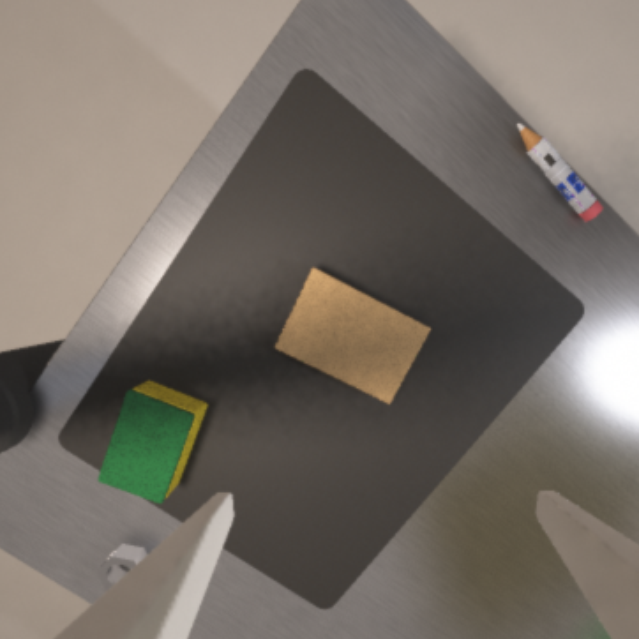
Horizontal alignment with the nut requires moving which way, left or right? left
The sponge located at (152, 442) on the left side of the tool? yep
Sideways and up-down adjustment to point the claw at the marker, in inches? Use signs: + is right and down. [6.4, -5.5]
How far must the jaws travel forward to reach the level of the box located at (352, 336), in inches? 9.9
how do i move the hand so it points straight at the box located at (352, 336), left/right and up/down
In inches, please. Use signs: + is right and down. [-0.3, -0.4]
Going 8.2 inches along the direction the fingers point: short of the spot at pixel (578, 445) still? yep
